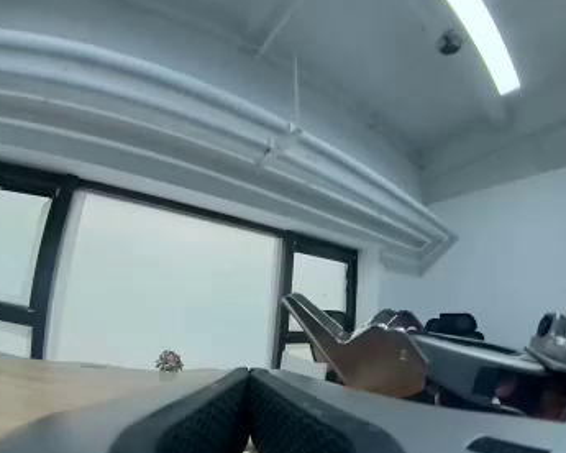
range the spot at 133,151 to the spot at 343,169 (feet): 4.1
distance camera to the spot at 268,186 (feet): 5.7
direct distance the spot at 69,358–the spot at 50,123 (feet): 4.6
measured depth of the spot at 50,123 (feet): 3.1
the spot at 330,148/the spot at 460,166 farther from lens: spot at 460,166
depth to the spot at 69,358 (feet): 3.3
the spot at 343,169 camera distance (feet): 5.0
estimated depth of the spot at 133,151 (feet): 4.0
